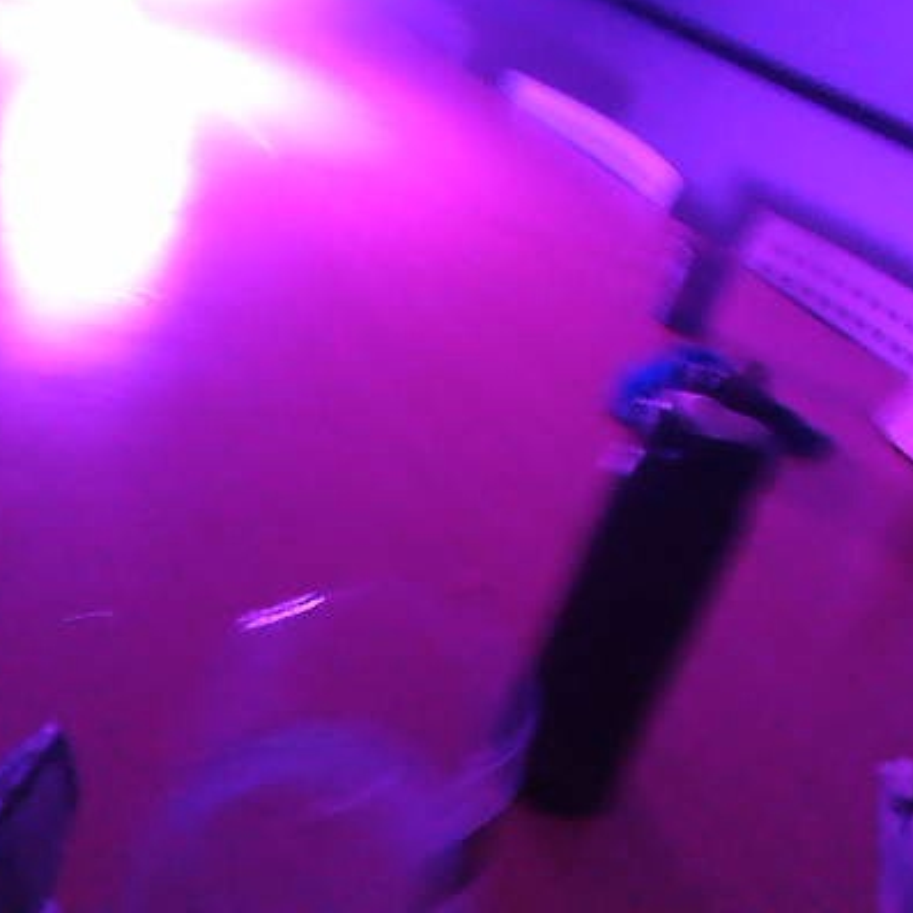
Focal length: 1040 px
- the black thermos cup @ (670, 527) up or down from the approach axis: down
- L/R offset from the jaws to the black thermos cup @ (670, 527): 47 millimeters to the right
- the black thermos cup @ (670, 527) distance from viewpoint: 437 millimeters
